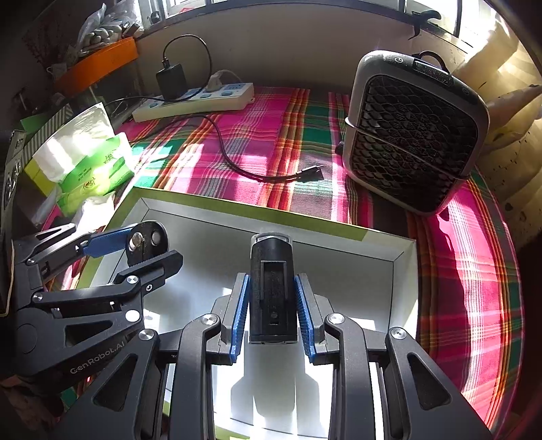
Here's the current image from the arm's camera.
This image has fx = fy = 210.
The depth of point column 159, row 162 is 23.6 cm.
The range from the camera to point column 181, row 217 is 18.2 cm.
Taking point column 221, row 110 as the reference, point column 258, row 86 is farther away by 6.2 cm.
